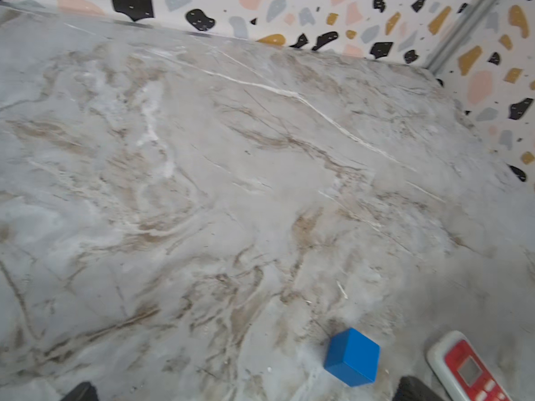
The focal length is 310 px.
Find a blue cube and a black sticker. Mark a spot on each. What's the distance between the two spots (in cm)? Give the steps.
Blue cube: pixel (352, 352), depth ≈ 24.4 cm
Black sticker: pixel (129, 3), depth ≈ 43.7 cm
Difference in the image plane ≈ 46.6 cm
Depth difference = 43.7 − 24.4 = 19.3 cm
Straight-line distance = √(difference in the image plane² + depth difference²) = √(46.6² + 19.3²) = 50.4 cm
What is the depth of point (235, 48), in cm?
47.4
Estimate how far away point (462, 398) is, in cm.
27.9
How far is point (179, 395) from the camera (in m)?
0.218
